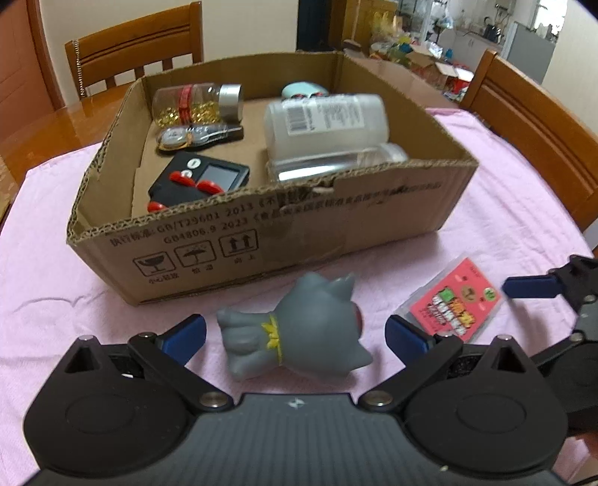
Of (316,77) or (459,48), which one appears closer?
(316,77)

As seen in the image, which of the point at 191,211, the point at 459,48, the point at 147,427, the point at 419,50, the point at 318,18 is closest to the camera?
the point at 147,427

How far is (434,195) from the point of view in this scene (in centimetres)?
16.5

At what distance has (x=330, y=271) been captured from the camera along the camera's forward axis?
7.55 inches

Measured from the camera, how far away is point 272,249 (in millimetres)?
160

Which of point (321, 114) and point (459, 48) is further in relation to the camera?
point (459, 48)

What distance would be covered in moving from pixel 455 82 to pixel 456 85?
0.136ft

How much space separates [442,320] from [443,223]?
83 mm

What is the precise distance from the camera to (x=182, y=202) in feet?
0.477

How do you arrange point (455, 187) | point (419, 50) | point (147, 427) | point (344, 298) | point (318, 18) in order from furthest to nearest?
point (318, 18) → point (419, 50) → point (455, 187) → point (344, 298) → point (147, 427)

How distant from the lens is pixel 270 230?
0.145 metres

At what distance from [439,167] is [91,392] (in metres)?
0.187

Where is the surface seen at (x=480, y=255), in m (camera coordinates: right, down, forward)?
(0.163, 0.004, 0.208)

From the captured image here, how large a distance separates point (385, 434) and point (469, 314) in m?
0.158

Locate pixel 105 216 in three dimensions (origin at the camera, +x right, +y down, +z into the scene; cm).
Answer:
(-12.1, -2.2, 14.6)

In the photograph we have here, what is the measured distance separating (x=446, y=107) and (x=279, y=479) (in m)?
0.532

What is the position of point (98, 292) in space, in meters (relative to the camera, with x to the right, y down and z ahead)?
(-0.147, 0.030, 0.168)

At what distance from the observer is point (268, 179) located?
0.723ft

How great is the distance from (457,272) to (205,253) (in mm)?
176

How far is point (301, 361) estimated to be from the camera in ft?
0.406

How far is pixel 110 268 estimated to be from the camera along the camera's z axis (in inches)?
4.94

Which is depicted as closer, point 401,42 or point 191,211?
point 191,211

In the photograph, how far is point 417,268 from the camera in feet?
0.646
